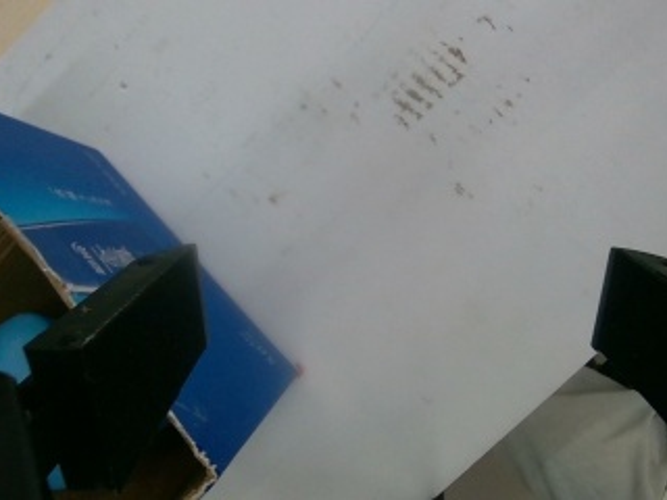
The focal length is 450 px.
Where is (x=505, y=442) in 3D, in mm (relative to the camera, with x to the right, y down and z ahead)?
(180, 202, 463)

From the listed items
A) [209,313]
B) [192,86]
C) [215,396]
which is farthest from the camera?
[192,86]

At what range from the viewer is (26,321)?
0.738 feet

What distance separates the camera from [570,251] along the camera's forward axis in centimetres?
33.2

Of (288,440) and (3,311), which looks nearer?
(3,311)

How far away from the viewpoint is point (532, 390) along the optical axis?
336 mm

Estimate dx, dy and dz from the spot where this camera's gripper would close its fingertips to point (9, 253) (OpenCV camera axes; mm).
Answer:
(-173, -6, 115)

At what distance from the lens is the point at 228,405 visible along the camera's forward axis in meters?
0.247

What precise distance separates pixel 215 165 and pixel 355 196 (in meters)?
0.114

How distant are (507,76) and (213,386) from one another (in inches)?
11.77

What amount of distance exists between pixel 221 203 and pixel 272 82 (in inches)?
4.06

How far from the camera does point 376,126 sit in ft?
1.143

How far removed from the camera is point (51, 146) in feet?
0.996

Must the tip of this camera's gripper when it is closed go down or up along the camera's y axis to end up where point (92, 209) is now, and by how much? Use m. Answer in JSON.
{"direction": "up", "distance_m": 0.032}

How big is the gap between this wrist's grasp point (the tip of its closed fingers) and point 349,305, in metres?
0.241

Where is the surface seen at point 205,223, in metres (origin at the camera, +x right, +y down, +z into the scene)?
(-0.101, -0.021, 0.365)

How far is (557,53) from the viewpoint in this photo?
332mm

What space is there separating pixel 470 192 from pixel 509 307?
9.2 centimetres

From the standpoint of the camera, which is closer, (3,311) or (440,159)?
(3,311)

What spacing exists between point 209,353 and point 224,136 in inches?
6.93

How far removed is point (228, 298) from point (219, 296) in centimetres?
1.2

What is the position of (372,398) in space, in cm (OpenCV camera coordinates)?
(3.0, 11.6, 35.0)

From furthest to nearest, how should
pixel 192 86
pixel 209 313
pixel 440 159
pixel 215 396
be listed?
pixel 192 86
pixel 440 159
pixel 209 313
pixel 215 396

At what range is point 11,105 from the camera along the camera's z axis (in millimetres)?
386

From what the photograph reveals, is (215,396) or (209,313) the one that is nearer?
(215,396)

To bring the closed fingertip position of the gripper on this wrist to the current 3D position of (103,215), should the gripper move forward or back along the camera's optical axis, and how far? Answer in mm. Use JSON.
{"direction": "forward", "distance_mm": 174}

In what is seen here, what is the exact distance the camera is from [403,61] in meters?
0.346
